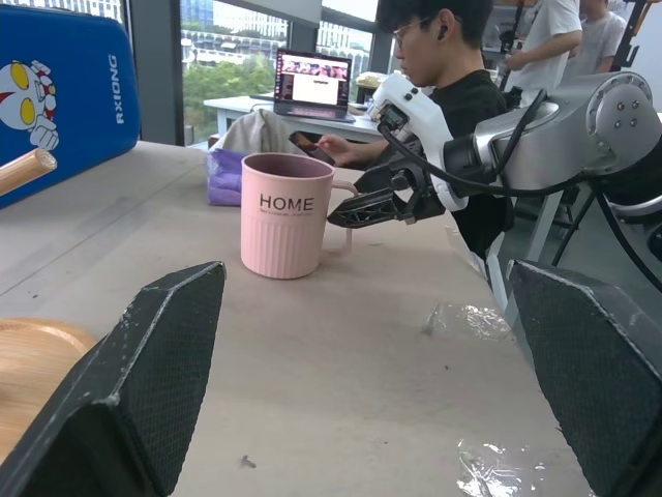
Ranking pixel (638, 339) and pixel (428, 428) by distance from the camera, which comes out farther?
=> Pixel (428, 428)
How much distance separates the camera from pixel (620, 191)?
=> Roughly 28.8 centimetres
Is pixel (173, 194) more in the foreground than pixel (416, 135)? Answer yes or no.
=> No
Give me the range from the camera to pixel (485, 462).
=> Roughly 21.0 centimetres
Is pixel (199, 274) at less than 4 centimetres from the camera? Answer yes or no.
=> No
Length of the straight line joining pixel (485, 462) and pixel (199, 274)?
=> Roughly 19.6 centimetres
